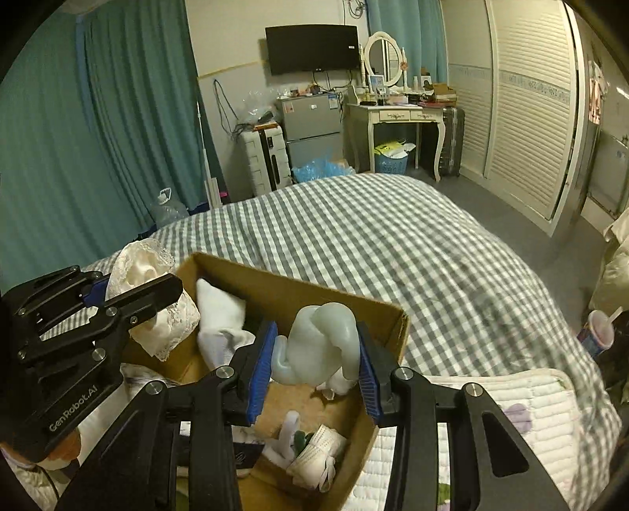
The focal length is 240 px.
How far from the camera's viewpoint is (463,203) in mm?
1582

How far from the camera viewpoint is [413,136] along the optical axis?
191.0 cm

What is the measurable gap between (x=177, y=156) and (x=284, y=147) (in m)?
0.94

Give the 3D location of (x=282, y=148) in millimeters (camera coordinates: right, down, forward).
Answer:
(-210, -755, 1460)

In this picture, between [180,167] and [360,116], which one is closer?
[360,116]

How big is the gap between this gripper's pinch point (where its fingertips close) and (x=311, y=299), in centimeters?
7.0

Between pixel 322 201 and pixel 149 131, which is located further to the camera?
pixel 149 131

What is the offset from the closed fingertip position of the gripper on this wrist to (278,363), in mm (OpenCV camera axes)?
(-17, 9, -26)

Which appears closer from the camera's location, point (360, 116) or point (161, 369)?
point (161, 369)

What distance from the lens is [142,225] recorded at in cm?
177.1

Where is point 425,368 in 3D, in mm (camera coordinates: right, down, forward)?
(125, 117, 233)

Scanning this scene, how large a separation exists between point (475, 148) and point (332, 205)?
217.4cm

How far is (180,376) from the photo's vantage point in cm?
23.0

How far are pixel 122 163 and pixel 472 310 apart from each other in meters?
2.29

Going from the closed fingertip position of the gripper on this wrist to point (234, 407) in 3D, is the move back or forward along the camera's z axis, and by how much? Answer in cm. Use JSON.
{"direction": "back", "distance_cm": 6.6}

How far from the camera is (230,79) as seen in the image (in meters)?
1.34

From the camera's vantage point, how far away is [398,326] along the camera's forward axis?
0.17m

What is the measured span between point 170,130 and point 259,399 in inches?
83.02

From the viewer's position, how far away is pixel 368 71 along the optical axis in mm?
1480

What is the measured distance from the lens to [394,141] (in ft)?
6.03

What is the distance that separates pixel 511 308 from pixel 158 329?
0.36 meters

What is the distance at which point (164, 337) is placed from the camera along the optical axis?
134 millimetres

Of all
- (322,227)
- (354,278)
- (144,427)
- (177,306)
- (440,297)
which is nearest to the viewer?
(144,427)

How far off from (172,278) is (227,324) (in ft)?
0.31

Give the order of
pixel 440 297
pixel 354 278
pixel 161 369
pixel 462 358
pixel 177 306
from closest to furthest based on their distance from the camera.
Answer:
pixel 177 306, pixel 161 369, pixel 462 358, pixel 440 297, pixel 354 278

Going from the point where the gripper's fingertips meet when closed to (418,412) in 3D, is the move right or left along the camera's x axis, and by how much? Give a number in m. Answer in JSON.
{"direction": "right", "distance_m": 0.029}

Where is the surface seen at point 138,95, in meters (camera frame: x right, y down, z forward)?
(-1.349, -1.299, 1.148)
